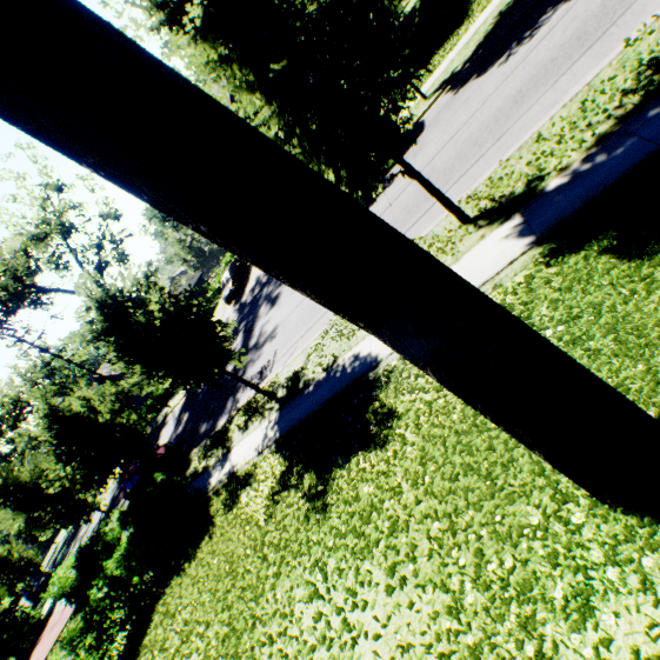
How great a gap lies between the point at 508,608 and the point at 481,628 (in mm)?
352

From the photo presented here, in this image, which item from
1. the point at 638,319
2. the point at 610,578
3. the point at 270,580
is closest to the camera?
the point at 610,578

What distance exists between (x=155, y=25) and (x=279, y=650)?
941 centimetres

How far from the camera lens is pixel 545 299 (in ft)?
17.0

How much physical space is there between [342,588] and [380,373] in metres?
3.82

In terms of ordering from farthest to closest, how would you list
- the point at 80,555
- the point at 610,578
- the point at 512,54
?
the point at 80,555 > the point at 512,54 > the point at 610,578

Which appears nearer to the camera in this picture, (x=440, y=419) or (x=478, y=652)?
(x=478, y=652)

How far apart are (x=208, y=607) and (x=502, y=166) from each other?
11.2 m

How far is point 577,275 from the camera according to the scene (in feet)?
16.1

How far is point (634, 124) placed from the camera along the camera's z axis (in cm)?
559

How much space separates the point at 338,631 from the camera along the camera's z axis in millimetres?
4642

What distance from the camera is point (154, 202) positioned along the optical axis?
1.69m

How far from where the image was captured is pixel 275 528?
7.56m

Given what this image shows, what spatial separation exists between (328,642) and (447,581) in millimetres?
1966

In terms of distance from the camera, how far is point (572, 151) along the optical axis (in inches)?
251

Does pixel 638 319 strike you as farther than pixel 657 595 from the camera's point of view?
Yes

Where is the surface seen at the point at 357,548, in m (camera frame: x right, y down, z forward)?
(0.37, 3.04, 5.24)

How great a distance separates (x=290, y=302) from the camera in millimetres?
17393

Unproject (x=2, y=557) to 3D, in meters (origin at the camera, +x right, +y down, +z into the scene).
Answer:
(-25.42, 17.64, 29.45)

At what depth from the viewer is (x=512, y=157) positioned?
7.84m

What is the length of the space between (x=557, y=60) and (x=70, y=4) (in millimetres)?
10852

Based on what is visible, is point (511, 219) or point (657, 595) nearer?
point (657, 595)

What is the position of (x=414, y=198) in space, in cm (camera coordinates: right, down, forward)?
(259, -404, 1150)
